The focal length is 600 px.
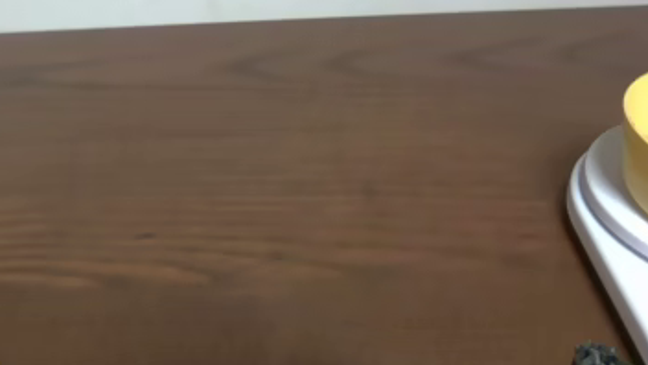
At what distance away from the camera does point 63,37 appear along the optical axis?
0.561 m

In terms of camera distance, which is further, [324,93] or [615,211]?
[324,93]

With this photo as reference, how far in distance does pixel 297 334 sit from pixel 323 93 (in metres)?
0.237

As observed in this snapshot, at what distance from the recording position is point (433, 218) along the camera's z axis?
358mm

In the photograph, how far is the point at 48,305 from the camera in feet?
0.980

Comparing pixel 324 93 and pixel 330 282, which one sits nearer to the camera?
pixel 330 282

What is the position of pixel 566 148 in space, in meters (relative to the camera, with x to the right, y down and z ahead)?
(0.164, -0.023, 0.418)

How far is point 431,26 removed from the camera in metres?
0.580

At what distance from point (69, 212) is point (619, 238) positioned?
0.307m

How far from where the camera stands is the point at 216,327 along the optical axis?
0.954 feet

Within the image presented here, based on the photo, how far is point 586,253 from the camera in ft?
1.104

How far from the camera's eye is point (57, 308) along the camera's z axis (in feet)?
0.977

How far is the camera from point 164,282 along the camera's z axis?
31.3cm

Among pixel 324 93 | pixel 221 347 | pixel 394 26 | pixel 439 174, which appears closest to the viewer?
pixel 221 347

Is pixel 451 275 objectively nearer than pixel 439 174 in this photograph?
Yes

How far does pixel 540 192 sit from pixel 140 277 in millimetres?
244

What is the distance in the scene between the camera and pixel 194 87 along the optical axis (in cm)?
48.2

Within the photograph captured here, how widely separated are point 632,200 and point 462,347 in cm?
11.5

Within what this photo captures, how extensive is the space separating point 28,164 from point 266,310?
21.1 cm

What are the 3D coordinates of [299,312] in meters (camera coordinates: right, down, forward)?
(-0.013, 0.065, 0.299)

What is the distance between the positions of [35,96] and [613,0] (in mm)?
559

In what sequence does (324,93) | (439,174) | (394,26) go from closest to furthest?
1. (439,174)
2. (324,93)
3. (394,26)

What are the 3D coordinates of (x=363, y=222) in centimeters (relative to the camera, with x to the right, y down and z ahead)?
(2.3, 2.3, 35.5)
